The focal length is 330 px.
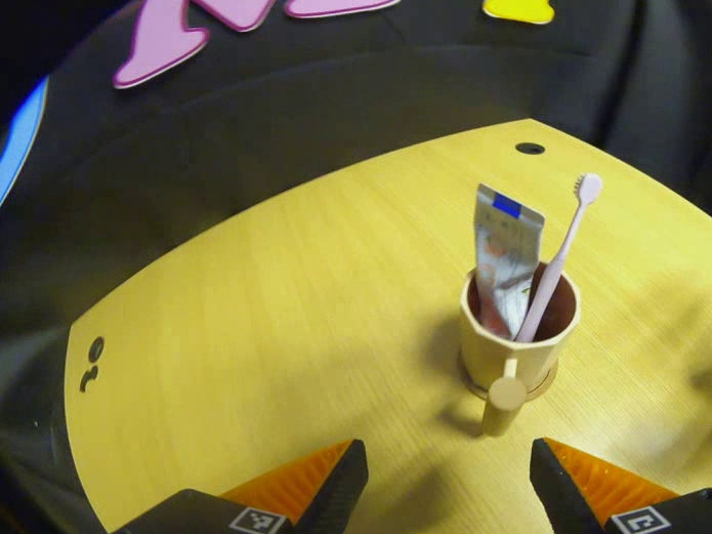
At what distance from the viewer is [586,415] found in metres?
0.20

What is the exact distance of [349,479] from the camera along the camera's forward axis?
0.11 m

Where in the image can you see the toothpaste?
[502,250]

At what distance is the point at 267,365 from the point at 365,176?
0.35 metres

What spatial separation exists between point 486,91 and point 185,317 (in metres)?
0.61

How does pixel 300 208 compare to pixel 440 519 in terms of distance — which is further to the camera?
pixel 300 208

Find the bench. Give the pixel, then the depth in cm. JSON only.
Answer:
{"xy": [256, 336], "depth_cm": 35.0}

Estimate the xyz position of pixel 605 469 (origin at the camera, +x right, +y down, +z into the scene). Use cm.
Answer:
(8.4, 8.3, 7.0)

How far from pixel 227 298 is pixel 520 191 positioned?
43.0 cm

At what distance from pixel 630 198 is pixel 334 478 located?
1.759 feet

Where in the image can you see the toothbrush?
(558,254)

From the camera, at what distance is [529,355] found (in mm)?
166

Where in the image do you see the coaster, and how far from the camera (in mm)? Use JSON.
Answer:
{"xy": [547, 383], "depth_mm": 228}

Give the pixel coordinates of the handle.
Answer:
[502,402]

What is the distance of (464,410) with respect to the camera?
0.776 ft

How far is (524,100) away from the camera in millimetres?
502

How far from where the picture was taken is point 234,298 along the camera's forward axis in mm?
400

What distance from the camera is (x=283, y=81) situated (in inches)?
14.38

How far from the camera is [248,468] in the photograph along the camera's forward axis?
9.69 inches

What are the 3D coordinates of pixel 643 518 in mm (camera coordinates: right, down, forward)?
(66, 72, 33)

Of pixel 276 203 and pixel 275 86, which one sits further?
pixel 276 203

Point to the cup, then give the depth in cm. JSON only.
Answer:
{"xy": [518, 333], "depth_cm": 18.2}
